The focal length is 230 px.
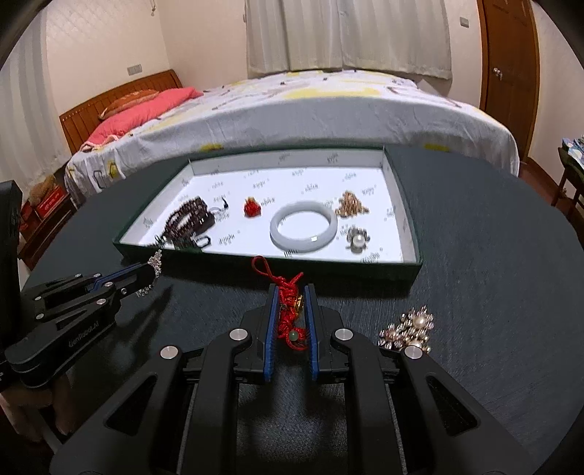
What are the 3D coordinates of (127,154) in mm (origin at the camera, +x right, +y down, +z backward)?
(-630, -311, -647)

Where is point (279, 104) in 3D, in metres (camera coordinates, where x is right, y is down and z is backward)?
(-0.029, -0.308, -0.466)

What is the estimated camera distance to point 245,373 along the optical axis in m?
0.062

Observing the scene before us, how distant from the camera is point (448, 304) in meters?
0.147

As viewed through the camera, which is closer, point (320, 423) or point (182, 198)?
point (320, 423)

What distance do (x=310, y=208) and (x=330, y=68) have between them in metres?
1.704

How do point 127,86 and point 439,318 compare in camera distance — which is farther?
point 127,86

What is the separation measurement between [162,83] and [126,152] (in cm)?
154.3

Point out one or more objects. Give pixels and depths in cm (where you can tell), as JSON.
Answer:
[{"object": "small red ornament", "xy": [252, 207], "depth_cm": 25.5}, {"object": "pearl ring", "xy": [358, 239]}, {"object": "white bangle", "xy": [303, 228]}, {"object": "red knotted charm", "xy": [288, 314], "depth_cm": 12.1}]

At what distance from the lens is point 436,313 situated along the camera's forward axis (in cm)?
14.5

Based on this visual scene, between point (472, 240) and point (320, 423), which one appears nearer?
point (320, 423)

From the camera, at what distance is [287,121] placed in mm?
479

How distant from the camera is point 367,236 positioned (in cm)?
20.8

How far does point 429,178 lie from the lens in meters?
0.291

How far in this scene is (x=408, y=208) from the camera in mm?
185

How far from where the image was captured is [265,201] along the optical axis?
0.912 feet

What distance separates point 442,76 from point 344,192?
188.0 centimetres

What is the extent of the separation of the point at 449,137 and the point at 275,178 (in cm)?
41.6
